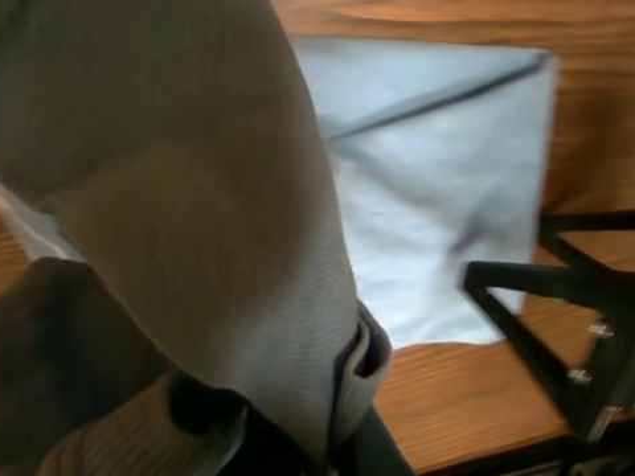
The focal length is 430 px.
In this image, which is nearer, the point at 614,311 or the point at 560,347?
the point at 614,311

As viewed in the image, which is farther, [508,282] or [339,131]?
[339,131]

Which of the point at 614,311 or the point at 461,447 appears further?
the point at 461,447

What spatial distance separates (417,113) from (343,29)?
0.181 feet

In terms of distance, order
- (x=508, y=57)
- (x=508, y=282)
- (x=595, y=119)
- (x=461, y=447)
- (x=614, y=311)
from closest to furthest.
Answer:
(x=614, y=311)
(x=508, y=282)
(x=508, y=57)
(x=595, y=119)
(x=461, y=447)

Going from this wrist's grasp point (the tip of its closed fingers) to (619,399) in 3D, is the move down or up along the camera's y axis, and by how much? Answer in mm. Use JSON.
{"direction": "down", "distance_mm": 24}

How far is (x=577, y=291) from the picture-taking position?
0.517ft

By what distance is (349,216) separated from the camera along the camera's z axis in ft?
0.75

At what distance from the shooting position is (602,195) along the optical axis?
0.870ft

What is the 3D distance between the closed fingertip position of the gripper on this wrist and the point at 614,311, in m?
0.12

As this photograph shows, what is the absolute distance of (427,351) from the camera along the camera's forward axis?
0.30 meters

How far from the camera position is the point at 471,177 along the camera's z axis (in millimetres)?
239

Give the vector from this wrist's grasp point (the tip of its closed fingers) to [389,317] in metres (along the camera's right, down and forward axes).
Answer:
(0.043, 0.014, 0.160)

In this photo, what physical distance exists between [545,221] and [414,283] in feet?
0.30

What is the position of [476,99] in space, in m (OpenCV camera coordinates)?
(0.081, -0.070, 0.217)

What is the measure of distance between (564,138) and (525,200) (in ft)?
0.13

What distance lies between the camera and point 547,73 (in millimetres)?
217

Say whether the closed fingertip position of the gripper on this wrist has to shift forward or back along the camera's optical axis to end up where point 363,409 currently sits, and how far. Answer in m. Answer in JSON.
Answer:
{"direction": "back", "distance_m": 0.022}

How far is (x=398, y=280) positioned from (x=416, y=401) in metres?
0.13

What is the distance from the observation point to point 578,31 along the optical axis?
21.0 centimetres

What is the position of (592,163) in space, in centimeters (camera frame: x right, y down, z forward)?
(16.3, -4.4, 25.1)

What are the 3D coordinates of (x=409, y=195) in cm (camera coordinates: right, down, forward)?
(5.0, -2.3, 23.4)

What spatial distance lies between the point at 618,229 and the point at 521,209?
0.165 feet

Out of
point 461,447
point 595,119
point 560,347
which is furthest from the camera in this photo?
point 461,447

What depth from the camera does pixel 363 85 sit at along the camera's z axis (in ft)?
0.66

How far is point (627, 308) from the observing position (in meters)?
0.14

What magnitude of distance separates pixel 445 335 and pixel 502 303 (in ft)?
0.30
